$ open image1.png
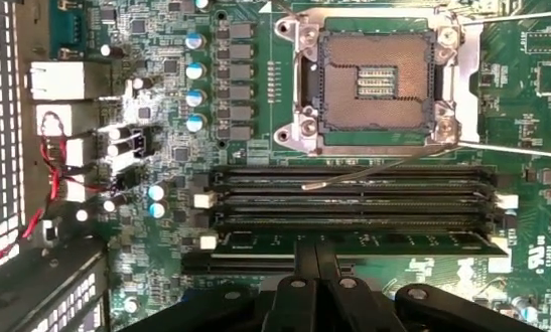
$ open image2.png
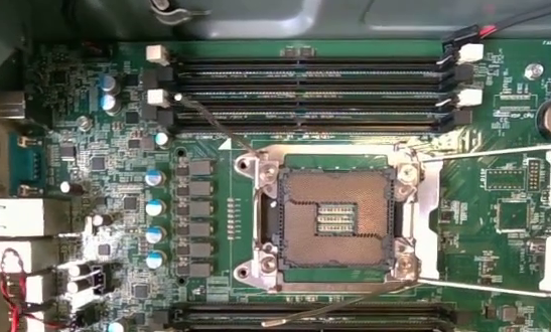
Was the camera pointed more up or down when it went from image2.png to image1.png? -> down
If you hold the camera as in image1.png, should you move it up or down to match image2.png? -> up
